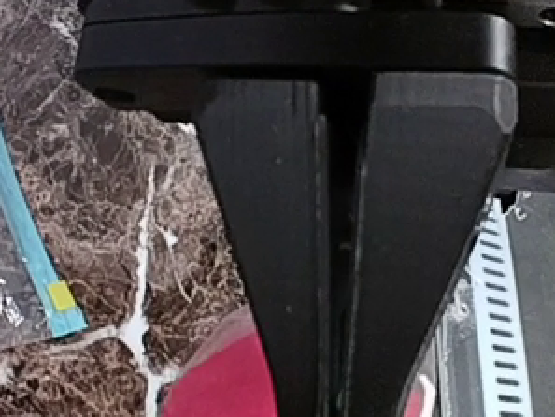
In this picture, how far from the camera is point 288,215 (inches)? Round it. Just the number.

4

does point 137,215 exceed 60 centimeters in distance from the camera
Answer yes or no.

No.

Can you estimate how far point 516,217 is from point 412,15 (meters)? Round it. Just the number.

0.39

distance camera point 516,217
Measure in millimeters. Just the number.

443

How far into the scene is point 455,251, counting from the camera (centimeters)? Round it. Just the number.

9

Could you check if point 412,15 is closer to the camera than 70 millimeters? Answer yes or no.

No.

